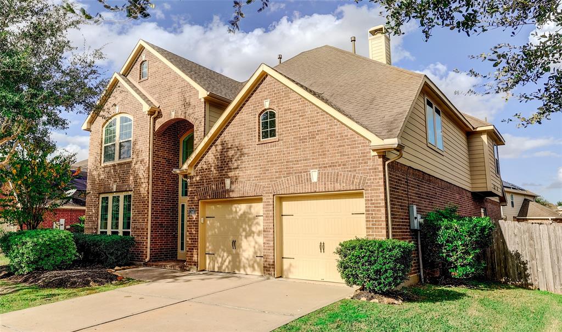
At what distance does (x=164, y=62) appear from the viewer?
14891mm

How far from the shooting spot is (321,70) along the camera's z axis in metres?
14.7

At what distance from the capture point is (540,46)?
652cm

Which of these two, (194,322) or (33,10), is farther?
(33,10)

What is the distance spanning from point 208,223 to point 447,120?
912 centimetres

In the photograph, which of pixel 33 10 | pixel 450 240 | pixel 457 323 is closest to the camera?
pixel 457 323

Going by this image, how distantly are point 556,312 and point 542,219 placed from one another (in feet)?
88.3

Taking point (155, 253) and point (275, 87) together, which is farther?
point (155, 253)

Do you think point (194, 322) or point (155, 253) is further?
point (155, 253)

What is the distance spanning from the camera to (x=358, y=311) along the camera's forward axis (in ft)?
21.5

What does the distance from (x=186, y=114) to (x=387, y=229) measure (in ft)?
27.7

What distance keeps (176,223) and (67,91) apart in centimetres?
590

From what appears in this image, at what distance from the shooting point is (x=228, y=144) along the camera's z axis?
1140 centimetres

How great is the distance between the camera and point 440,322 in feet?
19.8

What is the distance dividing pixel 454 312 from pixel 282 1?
6.22 m

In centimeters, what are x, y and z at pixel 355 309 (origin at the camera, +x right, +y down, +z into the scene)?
(131, 252, 668)

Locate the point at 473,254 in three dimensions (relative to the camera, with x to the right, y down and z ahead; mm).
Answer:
(4511, 2079, 8914)

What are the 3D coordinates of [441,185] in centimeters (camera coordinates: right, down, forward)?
(520, 65, 1231)

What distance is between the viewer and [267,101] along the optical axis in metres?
10.8

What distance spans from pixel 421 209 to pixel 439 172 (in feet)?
7.78

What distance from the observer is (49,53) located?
445 inches

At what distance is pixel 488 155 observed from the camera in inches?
625

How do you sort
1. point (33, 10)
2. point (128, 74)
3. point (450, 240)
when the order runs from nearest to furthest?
1. point (450, 240)
2. point (33, 10)
3. point (128, 74)
